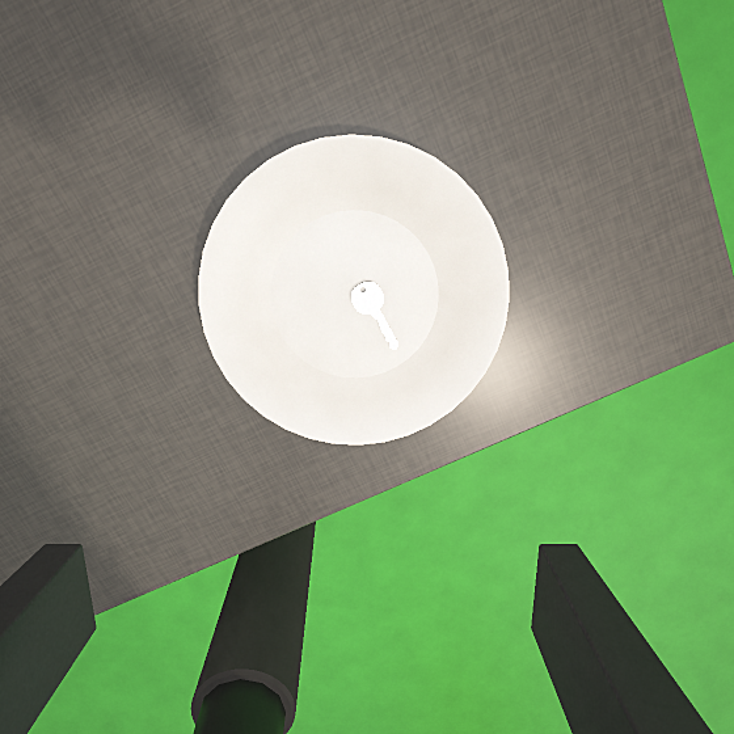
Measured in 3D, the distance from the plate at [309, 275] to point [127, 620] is 119 cm.
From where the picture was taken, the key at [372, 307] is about 38 cm away.
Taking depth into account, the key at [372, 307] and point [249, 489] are 18 cm apart.
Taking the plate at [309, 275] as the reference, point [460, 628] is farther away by 90 cm.
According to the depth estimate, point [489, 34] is 34 cm from the camera.
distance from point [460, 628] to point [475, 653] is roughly 8 cm
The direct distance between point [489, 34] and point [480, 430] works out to 27 cm.
